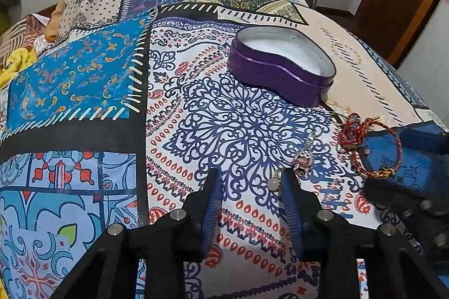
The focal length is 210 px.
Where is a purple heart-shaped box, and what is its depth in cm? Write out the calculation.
Position in the image: (279, 59)
Opposite edges: (233, 40), (332, 83)
Size in the image = sqrt((332 - 233)**2 + (83 - 40)**2) = 108 px
True size ~ 9.4 cm
Depth = focal length * true size / size in the image = 210 * 9.4 / 108 = 18.3 cm
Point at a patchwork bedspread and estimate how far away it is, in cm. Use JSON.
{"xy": [118, 123], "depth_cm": 14.2}
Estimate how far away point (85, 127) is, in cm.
12.7
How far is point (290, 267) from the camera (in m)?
0.10
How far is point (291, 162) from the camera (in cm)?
15.4
